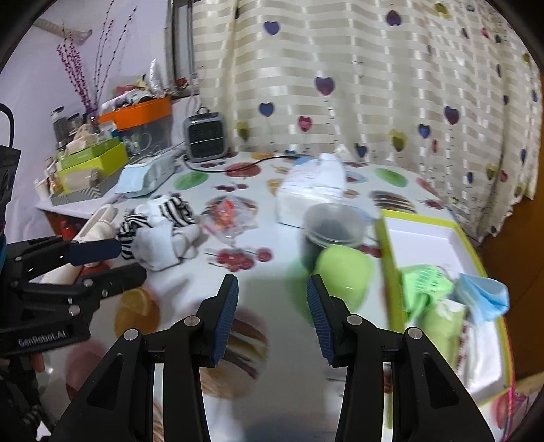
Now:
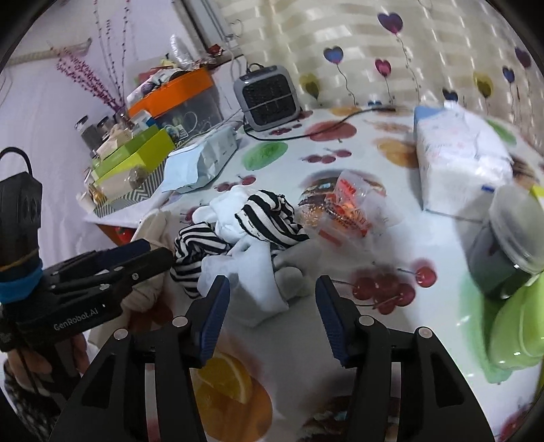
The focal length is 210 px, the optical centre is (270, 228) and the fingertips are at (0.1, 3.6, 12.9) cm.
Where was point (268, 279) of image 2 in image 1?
[168, 241]
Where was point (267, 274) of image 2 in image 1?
[168, 239]
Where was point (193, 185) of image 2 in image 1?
[137, 192]
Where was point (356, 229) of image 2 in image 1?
[224, 226]
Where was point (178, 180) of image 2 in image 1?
[128, 186]
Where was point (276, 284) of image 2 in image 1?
[171, 243]
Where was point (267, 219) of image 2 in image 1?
[175, 211]
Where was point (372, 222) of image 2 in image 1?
[237, 225]
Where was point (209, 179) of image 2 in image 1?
[149, 190]
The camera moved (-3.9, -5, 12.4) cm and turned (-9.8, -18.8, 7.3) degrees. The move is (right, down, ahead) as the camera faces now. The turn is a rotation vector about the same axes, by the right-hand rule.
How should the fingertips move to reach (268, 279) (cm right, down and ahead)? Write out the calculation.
Same point in image 1: (168, 241)
Lens distortion: small
Corrected for the turn = (168, 241) rotated by (9.8, 18.8, -7.3) degrees = (244, 213)
Disparity in y = 213 - 279 = -66 px
Pixels from centre = 213 - 228 = -15 px
Depth = (focal length * move down - pixels from centre * move ahead) / disparity = (210 * (-5) - (-15) * 12.4) / (-66) = (-1050 - (-186)) / (-66) = -864 / (-66) = 13.1 cm
Right of the camera = (x - centre x) * depth / focal length = (268 - 270) * 13.1 / 210 = -0.1 cm
Down from the camera = (y - centre y) * depth / focal length = (279 - 228) * 13.1 / 210 = 3.2 cm
From the fingertips = (right, down, depth) - fingertips = (-0.1, 3.2, 13.1) - (0.1, 3.6, 12.9) = (-0.2, -0.4, 0.2) cm
Is that point where the fingertips would close? yes
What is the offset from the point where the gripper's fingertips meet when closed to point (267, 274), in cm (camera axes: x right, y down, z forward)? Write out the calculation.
Same point in image 1: (168, 239)
Lens distortion: small
Corrected for the turn = (168, 239) rotated by (9.8, 18.8, -7.3) degrees = (243, 211)
Disparity in y = 211 - 274 = -63 px
Pixels from centre = 211 - 228 = -17 px
Depth = (focal length * move down - pixels from centre * move ahead) / disparity = (210 * (-5) - (-17) * 12.4) / (-63) = (-1050 - (-210.8)) / (-63) = -839.2 / (-63) = 13.3 cm
Right of the camera = (x - centre x) * depth / focal length = (267 - 270) * 13.3 / 210 = -0.2 cm
Down from the camera = (y - centre y) * depth / focal length = (274 - 228) * 13.3 / 210 = 2.9 cm
From the fingertips = (right, down, depth) - fingertips = (-0.2, 2.9, 13.3) - (0.1, 3.6, 12.9) = (-0.3, -0.7, 0.4) cm
Is that point where the fingertips would close? maybe
